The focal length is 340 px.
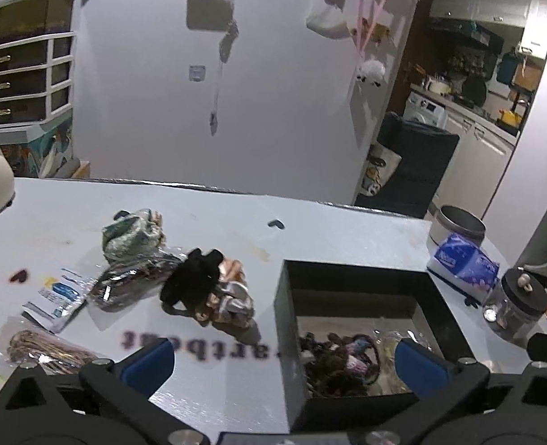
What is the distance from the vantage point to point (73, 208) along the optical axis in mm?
507

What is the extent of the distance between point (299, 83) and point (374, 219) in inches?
26.37

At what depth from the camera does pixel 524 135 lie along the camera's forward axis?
151.2 centimetres

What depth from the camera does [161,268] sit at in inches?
15.79

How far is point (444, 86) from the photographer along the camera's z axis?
99.40 inches

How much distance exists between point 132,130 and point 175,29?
1.334 ft

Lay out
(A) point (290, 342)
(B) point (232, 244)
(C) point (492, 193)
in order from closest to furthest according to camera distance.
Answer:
(A) point (290, 342) < (B) point (232, 244) < (C) point (492, 193)

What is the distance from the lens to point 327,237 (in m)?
0.563

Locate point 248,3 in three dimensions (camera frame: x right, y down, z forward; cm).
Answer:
(-8.8, -73.2, 93.5)

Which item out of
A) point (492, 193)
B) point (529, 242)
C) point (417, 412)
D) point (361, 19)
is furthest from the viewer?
point (492, 193)

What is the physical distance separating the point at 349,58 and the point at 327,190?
21.06 inches

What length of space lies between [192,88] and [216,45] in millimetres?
172

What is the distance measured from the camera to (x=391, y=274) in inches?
15.84

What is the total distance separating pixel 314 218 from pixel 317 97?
0.689m

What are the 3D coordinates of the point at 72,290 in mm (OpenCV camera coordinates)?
(-247, 76, 350)

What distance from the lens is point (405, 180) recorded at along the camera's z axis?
137.3cm

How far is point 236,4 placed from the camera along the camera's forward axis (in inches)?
36.75

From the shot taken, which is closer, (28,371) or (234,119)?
(28,371)

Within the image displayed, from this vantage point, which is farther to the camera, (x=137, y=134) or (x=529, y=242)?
(x=529, y=242)

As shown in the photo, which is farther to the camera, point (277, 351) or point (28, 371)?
point (277, 351)

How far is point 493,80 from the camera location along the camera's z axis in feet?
7.564

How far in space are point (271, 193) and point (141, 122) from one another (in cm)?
58.0

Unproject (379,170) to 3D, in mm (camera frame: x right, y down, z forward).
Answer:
(439, -225, 1342)
